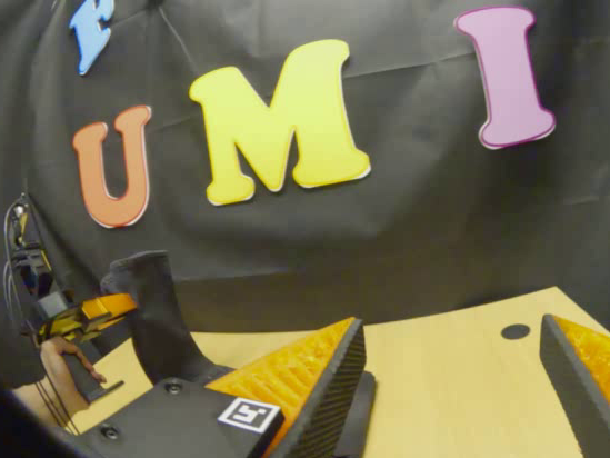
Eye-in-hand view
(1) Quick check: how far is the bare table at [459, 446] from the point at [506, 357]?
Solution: 21.3 cm
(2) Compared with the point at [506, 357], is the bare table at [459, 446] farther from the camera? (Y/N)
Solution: N
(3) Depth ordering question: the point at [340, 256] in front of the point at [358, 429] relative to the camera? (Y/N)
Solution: N
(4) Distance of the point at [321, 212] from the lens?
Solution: 67.9 cm
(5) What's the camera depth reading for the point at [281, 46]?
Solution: 64.3 cm
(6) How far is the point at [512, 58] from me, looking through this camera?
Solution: 49.7 cm
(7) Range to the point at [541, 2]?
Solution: 45.4 cm
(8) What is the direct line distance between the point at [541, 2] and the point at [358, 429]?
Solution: 92.1 cm
